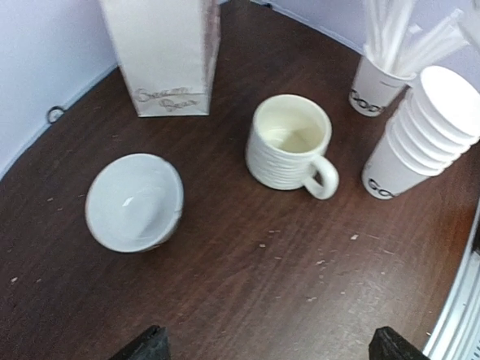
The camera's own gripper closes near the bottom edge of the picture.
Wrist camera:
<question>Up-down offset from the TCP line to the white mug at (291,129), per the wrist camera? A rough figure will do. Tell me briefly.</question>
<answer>Nudge it 1 inch up.</answer>
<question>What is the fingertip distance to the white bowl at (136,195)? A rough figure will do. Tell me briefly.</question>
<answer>Distance is 12 inches.</answer>
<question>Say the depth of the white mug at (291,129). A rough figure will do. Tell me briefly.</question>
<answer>Looks like 15 inches.</answer>
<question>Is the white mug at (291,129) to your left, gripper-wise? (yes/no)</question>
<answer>no</answer>
